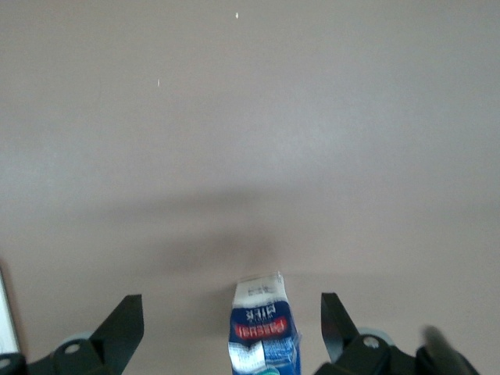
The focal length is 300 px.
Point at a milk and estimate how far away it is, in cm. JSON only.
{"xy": [265, 332], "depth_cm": 31.3}
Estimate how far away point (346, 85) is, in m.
0.454
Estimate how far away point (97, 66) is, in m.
0.469
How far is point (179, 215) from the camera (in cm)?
48.1
